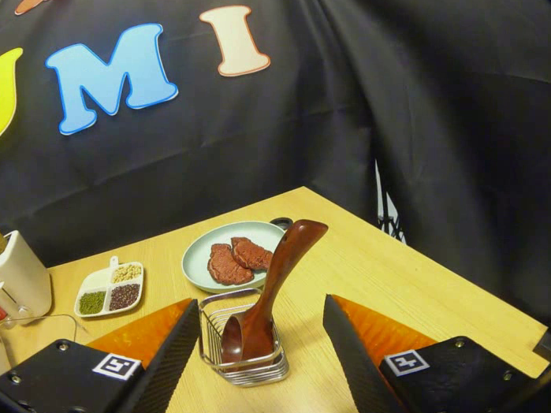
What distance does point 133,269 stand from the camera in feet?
1.478

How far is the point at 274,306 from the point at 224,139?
525 millimetres

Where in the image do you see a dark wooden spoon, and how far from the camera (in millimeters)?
[269,290], 208 millimeters

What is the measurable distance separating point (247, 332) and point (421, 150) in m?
0.690

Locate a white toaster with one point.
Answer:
(17, 278)

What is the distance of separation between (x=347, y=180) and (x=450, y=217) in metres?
0.363

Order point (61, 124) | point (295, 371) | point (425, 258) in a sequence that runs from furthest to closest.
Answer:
point (61, 124) → point (425, 258) → point (295, 371)

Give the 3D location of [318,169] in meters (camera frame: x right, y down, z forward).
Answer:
(0.140, -0.132, 0.797)

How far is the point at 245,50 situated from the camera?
2.034 feet

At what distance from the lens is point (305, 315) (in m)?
0.318

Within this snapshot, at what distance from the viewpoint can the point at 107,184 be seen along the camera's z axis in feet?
1.908

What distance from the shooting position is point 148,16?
466 millimetres

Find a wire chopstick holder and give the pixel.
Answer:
(243, 368)

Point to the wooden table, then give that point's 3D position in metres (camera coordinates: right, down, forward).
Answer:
(384, 278), at (0.168, 0.126, 0.350)

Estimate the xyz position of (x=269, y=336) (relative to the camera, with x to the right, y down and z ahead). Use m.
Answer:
(-0.003, 0.139, 0.209)

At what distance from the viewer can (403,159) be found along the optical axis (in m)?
0.677

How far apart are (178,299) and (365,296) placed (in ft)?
0.967

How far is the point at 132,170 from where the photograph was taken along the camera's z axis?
0.602 m

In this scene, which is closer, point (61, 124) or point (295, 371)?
point (295, 371)

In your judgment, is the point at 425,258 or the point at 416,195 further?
the point at 416,195

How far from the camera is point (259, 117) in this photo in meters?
0.692
